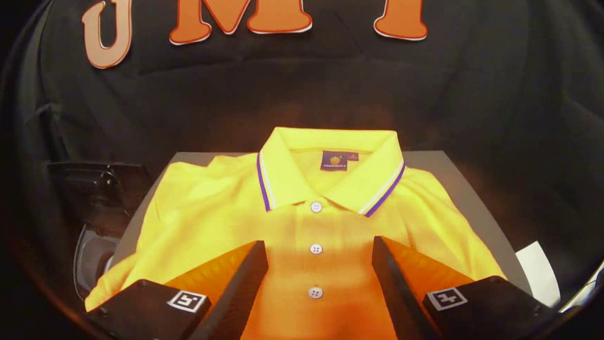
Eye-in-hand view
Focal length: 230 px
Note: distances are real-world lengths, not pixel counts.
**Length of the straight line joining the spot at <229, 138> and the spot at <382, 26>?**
59.1 centimetres

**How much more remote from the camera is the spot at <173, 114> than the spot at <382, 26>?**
15.7 centimetres

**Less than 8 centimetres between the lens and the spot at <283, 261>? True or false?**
false

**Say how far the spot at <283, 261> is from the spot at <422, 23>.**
72.1 centimetres

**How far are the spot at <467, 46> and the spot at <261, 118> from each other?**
72.5 centimetres

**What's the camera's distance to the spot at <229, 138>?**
69.7 centimetres

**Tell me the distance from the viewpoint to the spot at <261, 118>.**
65.2 centimetres

